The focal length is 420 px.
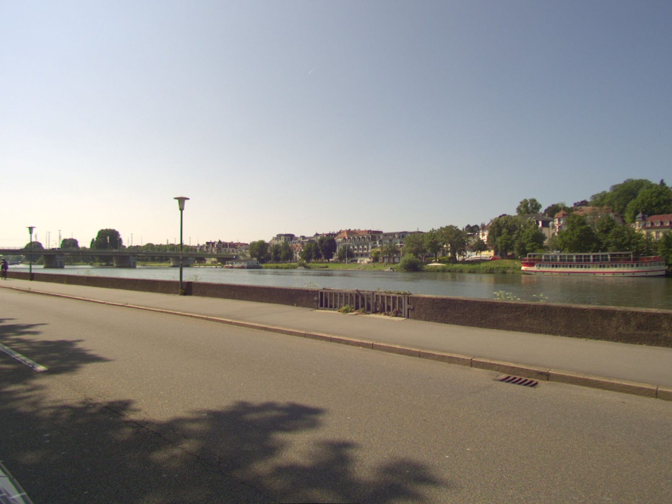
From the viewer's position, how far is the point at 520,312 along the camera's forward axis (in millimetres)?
8787

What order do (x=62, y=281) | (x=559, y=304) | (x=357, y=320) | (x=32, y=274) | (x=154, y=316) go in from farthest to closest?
(x=32, y=274) → (x=62, y=281) → (x=154, y=316) → (x=357, y=320) → (x=559, y=304)

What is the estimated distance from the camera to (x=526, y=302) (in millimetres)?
8781

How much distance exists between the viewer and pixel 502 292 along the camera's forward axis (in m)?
10.3

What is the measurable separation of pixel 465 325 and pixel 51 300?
55.1 feet

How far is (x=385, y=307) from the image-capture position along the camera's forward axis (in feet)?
36.3

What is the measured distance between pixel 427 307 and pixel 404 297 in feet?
2.34

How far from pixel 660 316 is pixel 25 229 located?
36867 millimetres

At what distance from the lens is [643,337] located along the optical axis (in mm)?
7571

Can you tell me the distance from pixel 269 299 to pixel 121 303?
19.3ft

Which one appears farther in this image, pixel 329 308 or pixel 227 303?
pixel 227 303

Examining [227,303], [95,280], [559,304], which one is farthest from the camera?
[95,280]

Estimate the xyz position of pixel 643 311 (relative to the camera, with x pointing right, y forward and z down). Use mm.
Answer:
(5319, 7548, 1008)

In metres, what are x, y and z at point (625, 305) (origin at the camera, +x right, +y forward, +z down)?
(5.32, 8.01, 0.97)

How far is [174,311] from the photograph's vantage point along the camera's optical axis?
12.3 m

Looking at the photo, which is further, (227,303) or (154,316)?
(227,303)

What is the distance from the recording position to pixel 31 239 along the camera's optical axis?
30620mm

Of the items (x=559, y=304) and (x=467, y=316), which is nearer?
(x=559, y=304)

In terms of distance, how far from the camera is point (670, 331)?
735 cm

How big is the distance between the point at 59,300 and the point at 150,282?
11.8ft

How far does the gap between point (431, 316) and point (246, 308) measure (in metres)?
5.56

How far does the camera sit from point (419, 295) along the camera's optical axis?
10278 mm

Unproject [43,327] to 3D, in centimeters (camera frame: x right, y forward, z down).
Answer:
(-666, 924, 167)
